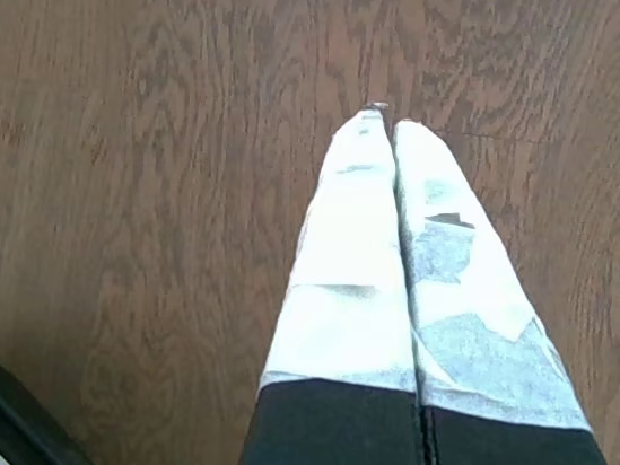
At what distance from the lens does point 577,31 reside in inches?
26.08

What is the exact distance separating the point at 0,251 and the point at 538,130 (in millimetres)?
507

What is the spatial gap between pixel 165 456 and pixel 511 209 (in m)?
0.383

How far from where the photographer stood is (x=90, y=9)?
676 millimetres

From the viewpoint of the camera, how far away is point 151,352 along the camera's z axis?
0.669m

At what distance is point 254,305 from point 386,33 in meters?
0.279

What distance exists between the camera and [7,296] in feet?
2.209

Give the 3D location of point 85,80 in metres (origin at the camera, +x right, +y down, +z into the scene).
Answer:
(-0.211, -0.143, 0.675)

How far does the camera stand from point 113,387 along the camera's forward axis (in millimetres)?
669

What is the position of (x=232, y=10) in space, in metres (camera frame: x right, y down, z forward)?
(-0.073, -0.209, 0.672)

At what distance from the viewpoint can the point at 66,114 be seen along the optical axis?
675 millimetres

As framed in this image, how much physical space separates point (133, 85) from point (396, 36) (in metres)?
0.250

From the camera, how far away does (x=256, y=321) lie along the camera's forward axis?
0.666 m

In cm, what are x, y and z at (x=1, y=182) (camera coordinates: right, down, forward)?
(-28.6, -4.7, 67.5)

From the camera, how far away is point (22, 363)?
0.671 m

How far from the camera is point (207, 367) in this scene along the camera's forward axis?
2.189ft

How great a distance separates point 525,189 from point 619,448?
24.4 cm

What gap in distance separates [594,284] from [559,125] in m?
0.148
